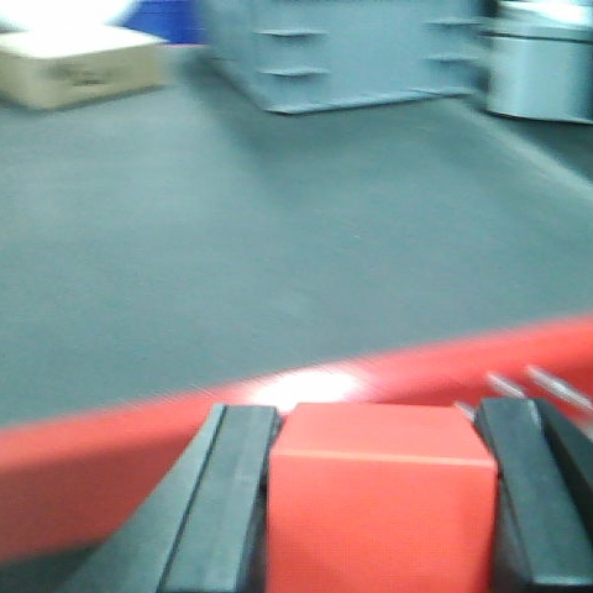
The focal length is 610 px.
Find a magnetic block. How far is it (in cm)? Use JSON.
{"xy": [545, 552], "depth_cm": 7.6}
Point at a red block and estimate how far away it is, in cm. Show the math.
Pixel: (383, 491)
Edge pixels: (268, 498), (494, 498)
Apparent size = 494 - 268 = 226 px
True size ≈ 3.4 cm
Distance from the camera = focal length · true size / apparent size = 610 · 3.4 / 226 = 9.2 cm
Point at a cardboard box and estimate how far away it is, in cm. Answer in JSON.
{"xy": [40, 68], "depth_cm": 104.1}
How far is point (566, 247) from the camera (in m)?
0.70
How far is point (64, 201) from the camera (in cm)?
77.1
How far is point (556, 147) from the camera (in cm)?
96.8
